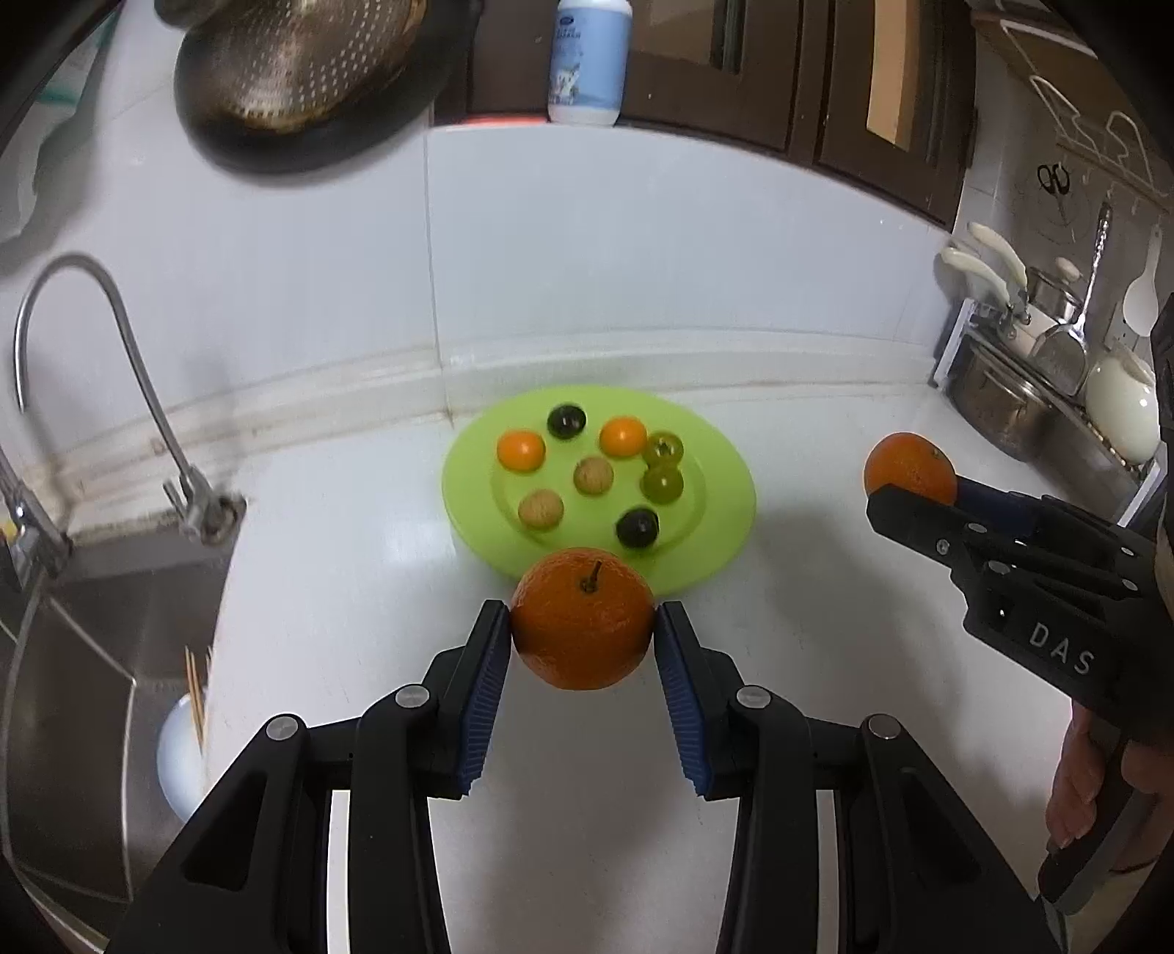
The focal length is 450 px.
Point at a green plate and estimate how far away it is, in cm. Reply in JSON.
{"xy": [706, 521], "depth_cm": 29.1}
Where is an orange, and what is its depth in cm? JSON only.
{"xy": [580, 617], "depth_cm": 10.4}
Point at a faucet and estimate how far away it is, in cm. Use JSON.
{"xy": [205, 514], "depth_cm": 26.2}
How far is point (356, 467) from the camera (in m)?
0.327
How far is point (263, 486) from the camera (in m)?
0.305
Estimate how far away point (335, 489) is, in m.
0.308
